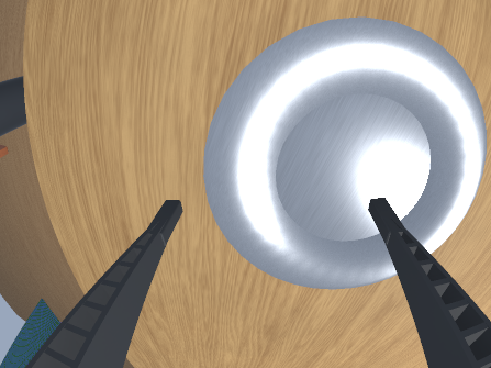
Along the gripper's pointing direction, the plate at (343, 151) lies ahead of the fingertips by 0.9 cm.
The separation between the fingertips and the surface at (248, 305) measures 11.3 cm.
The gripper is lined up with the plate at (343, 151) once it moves 3.3 cm right and 2.6 cm up.
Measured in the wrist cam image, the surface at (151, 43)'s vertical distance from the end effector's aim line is 8.2 cm up.
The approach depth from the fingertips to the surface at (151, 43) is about 1.6 cm.
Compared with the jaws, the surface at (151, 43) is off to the left.
